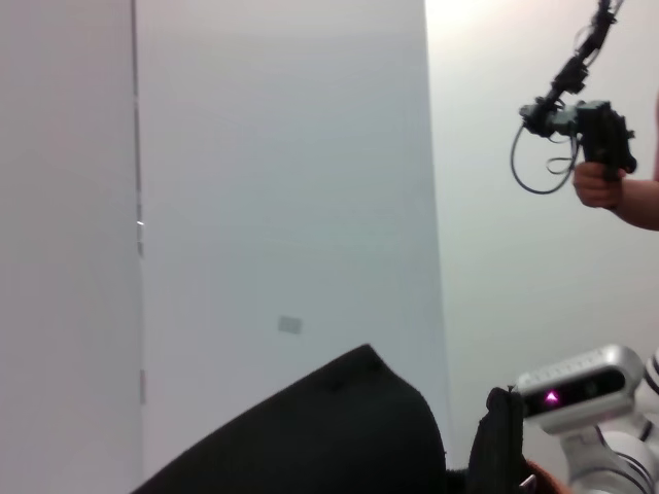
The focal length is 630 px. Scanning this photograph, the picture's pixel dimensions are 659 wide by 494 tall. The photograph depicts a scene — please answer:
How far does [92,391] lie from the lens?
0.722 meters

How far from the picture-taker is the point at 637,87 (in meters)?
1.713

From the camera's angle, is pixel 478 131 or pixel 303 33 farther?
pixel 478 131

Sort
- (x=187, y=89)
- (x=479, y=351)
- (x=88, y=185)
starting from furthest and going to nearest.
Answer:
(x=479, y=351)
(x=187, y=89)
(x=88, y=185)

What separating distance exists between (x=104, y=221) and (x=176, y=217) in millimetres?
103

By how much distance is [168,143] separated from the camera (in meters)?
0.853

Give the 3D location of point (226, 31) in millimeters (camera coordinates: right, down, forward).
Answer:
(-132, -299, 864)

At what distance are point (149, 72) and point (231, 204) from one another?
8.50 inches

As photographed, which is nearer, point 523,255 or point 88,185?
point 88,185

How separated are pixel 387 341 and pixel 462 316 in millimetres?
1211

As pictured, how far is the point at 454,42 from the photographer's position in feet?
6.297

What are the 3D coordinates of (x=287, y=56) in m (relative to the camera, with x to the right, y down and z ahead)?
(-0.048, -0.264, 0.857)

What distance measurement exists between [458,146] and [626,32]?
54.9 cm

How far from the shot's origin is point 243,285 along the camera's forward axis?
831 millimetres

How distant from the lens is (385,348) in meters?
0.814

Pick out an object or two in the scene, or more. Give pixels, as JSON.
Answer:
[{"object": "bag", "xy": [330, 433]}]

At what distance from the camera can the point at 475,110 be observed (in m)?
1.930

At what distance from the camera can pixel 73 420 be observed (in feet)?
2.247
